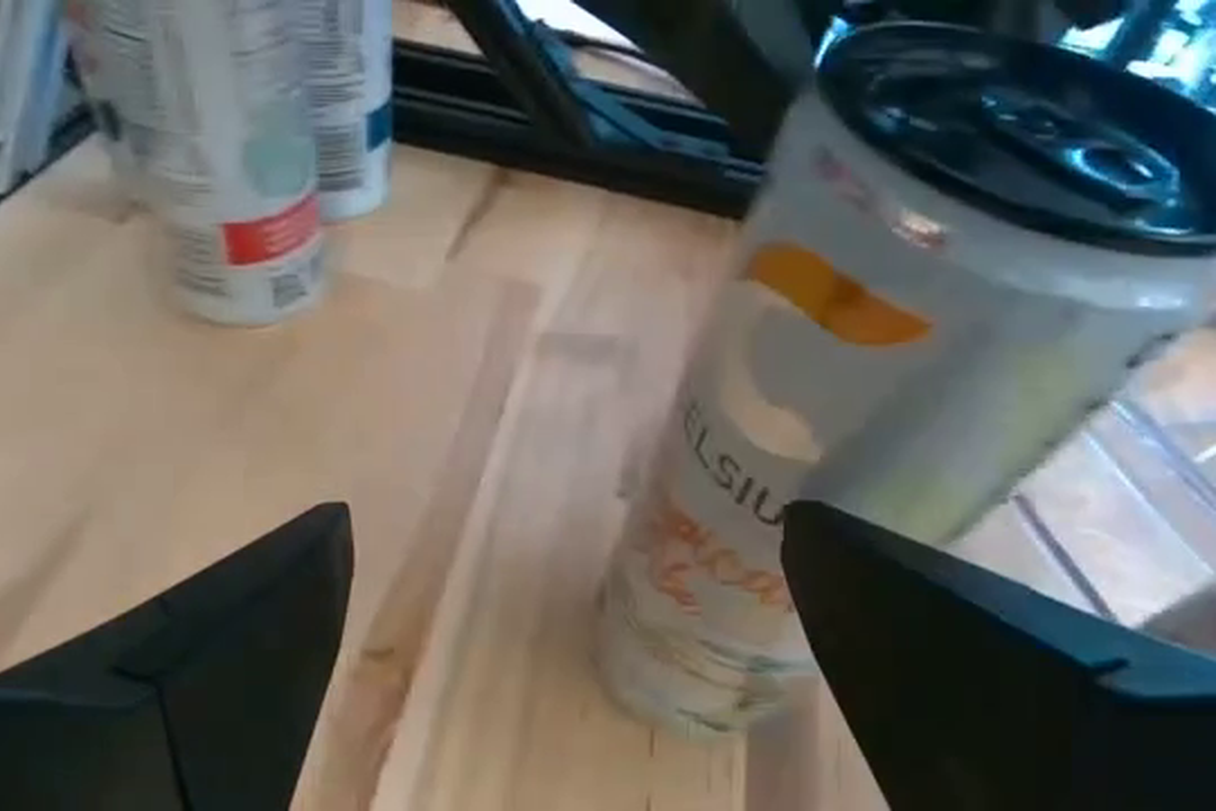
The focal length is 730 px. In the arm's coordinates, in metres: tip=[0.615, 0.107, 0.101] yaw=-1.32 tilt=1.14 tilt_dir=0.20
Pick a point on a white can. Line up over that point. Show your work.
White can: pixel (343, 46)
Going straight down, the gripper lands at: (506, 760)
Offset right in the picture ≈ -0.068 m
Offset up in the picture ≈ 0.202 m
Picture right, in the arm's axes = (cos(yaw), sin(yaw)) = (cos(-1.32), sin(-1.32)) = (0.248, -0.969)
Picture up, in the arm's axes = (-sin(yaw), cos(yaw)) = (0.969, 0.248)
Move = offset right · picture right + offset up · picture up = -0.068 · (0.248, -0.969) + 0.202 · (0.969, 0.248) = (0.179, 0.116) m
Goal = tip + move = (0.615, 0.107) + (0.179, 0.116) = (0.794, 0.223) m
Distance to move = √(0.179² + 0.116²) = 0.213 m
Lined up before the move (within 0.02 m)? 0.213 ≥ 0.02, so no
